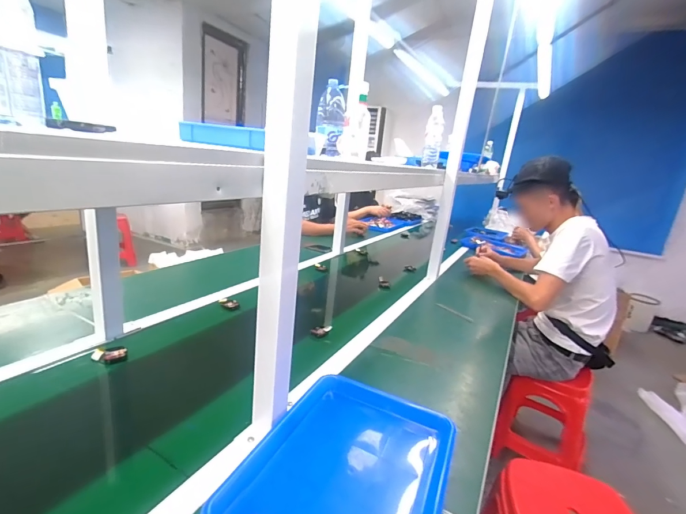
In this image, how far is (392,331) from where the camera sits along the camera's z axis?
0.919 meters

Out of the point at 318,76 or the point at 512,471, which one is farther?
the point at 318,76

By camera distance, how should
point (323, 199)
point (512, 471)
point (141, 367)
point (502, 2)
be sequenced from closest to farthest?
point (141, 367)
point (512, 471)
point (502, 2)
point (323, 199)

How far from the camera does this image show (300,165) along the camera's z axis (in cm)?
45.8

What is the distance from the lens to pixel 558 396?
1458mm

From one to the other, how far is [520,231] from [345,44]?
1.738 m

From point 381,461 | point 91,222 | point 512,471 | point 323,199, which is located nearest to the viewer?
point 381,461

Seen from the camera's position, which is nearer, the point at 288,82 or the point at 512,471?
the point at 288,82

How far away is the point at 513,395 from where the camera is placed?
159.7cm

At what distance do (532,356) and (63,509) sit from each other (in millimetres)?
1528

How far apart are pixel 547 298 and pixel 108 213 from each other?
1346 millimetres

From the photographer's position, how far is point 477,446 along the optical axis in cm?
60.4

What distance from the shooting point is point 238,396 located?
2.029ft

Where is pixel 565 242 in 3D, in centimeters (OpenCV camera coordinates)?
(81.9, -5.4, 129.8)

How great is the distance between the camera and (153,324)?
827 millimetres

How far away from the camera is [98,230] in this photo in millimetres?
677

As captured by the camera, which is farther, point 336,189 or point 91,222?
point 336,189

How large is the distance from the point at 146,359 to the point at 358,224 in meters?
1.331

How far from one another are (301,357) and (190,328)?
0.293 meters

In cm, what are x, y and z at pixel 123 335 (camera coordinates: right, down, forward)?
(-47.8, 17.1, 76.7)

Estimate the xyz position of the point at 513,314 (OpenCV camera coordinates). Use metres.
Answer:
(0.570, 0.192, 1.182)

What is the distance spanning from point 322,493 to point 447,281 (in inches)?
44.98

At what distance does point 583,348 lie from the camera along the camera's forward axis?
1427mm
